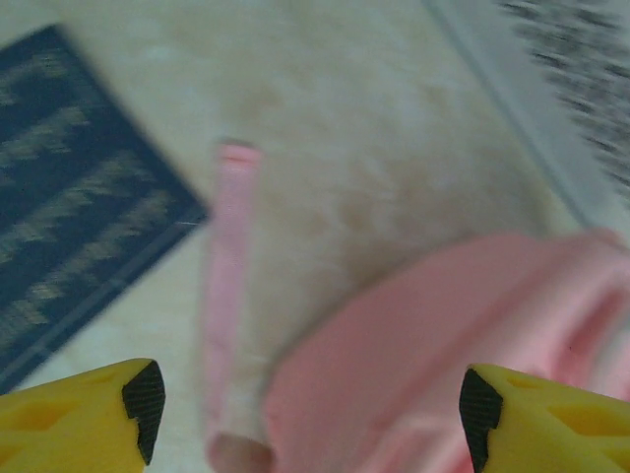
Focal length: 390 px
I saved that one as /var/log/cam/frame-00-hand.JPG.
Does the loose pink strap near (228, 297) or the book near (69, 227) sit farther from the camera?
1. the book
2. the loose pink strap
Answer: 2
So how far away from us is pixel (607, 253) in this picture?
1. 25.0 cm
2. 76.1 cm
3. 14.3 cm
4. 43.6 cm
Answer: 1
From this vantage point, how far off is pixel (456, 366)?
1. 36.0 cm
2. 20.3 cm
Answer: 2
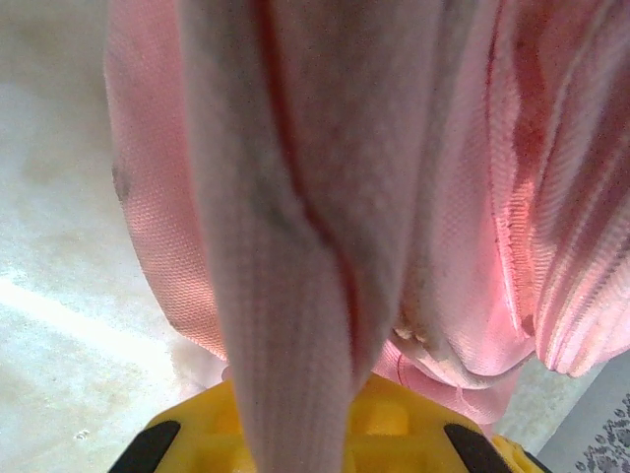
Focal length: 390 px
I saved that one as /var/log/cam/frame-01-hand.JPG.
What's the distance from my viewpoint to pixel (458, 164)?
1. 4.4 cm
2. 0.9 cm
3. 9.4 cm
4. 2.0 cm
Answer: 3
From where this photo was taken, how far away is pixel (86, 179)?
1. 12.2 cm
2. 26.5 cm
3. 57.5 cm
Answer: 1
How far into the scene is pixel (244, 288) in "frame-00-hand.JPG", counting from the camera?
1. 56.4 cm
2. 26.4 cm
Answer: 2
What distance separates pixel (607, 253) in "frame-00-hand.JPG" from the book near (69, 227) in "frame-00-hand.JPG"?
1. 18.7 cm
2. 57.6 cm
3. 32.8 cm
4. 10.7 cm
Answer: 3
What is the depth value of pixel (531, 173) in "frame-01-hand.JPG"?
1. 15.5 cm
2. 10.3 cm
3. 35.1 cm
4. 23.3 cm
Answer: 2
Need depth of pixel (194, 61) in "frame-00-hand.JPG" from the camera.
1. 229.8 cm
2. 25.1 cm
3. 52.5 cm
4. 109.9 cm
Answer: 2
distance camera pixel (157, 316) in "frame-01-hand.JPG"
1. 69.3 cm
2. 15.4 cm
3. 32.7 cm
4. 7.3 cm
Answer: 2
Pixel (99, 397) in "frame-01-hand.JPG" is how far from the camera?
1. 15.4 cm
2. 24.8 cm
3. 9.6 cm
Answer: 1
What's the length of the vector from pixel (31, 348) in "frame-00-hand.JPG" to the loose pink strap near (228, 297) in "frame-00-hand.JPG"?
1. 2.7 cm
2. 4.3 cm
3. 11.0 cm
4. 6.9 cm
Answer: 3
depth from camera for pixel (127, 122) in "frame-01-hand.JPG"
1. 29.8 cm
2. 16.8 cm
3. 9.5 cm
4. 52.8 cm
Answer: 3
